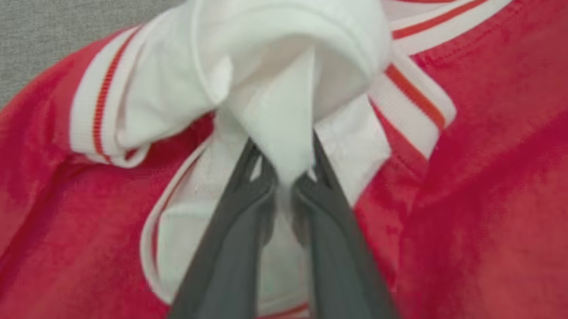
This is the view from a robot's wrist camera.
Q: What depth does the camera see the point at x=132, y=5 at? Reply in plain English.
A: Along the camera's viewing axis, the point at x=132, y=5 is 16.4 cm out.
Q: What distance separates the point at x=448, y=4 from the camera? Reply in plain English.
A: Along the camera's viewing axis, the point at x=448, y=4 is 15.8 cm out.
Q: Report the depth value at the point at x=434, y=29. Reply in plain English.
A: The point at x=434, y=29 lies at roughly 15.3 cm from the camera.
